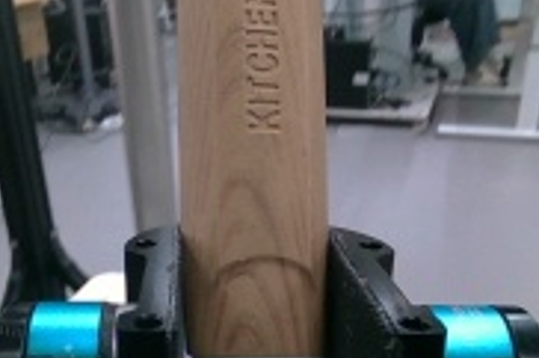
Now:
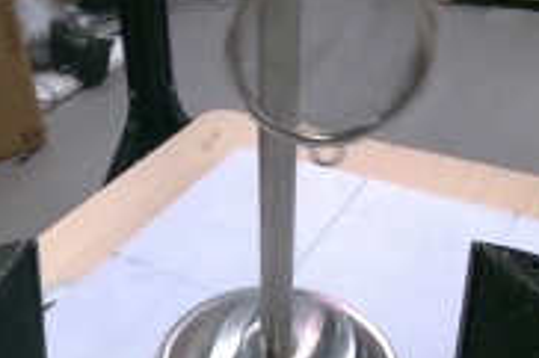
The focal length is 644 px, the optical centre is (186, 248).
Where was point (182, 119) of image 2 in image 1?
[66, 265]
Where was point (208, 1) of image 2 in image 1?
[81, 138]
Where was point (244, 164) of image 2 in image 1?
hidden
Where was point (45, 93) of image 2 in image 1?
out of view
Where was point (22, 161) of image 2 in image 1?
out of view
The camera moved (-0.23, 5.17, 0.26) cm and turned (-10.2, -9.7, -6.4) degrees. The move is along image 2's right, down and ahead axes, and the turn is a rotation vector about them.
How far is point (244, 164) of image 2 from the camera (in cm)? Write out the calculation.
Same point in image 1: hidden, so can't triangulate
Depth by eye ≈ 60.2 cm
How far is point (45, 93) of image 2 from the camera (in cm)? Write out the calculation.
Same point in image 1: out of view, so can't triangulate
Depth by eye ≈ 224.4 cm
